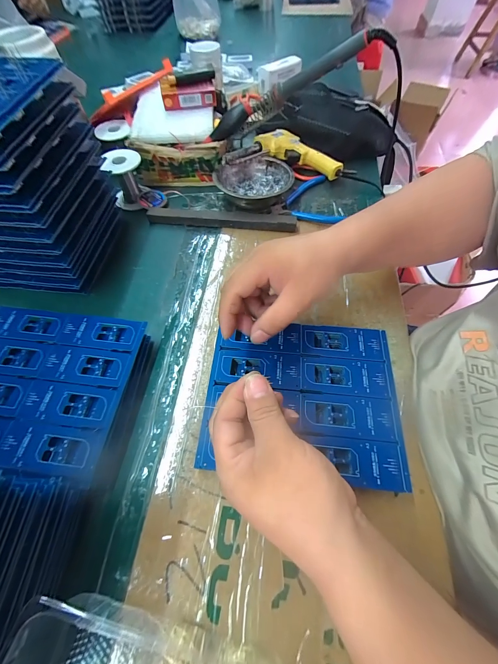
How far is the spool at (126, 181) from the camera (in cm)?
44.8
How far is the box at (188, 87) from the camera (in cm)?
46.3
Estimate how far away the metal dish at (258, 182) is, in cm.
45.2
